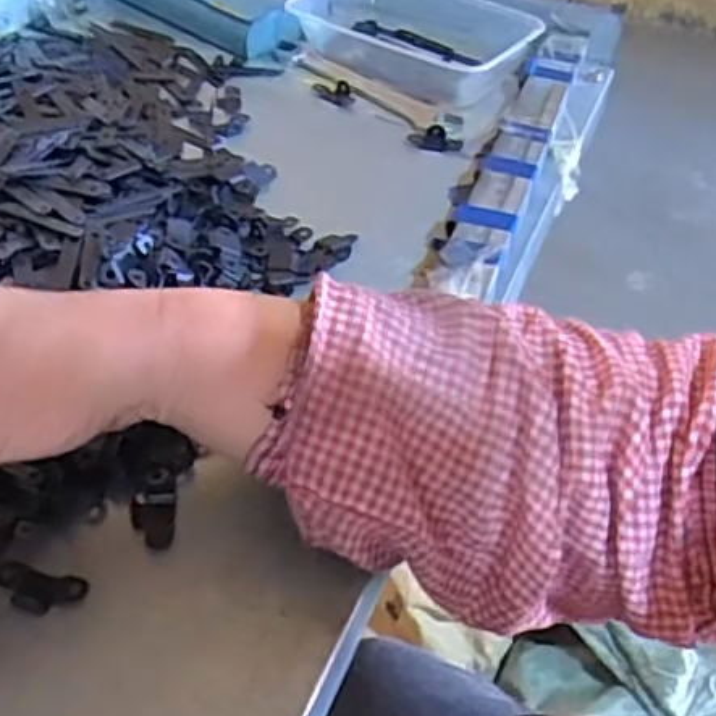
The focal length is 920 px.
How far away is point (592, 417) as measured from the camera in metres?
0.325

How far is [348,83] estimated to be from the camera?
0.613 m

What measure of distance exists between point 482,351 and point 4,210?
0.862ft

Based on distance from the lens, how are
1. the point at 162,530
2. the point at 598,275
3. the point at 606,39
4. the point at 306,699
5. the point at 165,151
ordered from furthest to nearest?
the point at 598,275 → the point at 606,39 → the point at 165,151 → the point at 162,530 → the point at 306,699

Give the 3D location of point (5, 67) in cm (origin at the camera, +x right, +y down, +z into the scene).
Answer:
(-22.4, -18.5, 57.6)

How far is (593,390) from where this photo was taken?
1.090 ft

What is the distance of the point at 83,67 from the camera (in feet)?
1.947

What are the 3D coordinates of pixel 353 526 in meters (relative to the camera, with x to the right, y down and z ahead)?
(-0.002, 0.058, 0.317)

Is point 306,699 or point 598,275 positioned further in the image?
point 598,275

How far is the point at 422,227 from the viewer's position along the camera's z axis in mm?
511

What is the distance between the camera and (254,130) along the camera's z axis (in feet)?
1.851

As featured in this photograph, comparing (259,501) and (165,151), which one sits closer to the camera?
(259,501)

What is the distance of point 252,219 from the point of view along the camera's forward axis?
1.607 feet

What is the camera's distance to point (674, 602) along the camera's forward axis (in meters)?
0.342

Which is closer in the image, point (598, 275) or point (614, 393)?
point (614, 393)

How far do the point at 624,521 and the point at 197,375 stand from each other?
0.160m

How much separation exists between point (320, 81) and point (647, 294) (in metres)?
1.355

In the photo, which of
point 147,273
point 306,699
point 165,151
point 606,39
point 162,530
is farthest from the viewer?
point 606,39

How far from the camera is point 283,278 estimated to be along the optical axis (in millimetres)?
458

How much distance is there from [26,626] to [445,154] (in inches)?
14.62

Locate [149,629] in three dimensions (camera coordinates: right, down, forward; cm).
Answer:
(-7.3, 9.5, 32.7)

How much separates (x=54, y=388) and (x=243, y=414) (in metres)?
0.063

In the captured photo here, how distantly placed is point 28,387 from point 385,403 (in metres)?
0.116
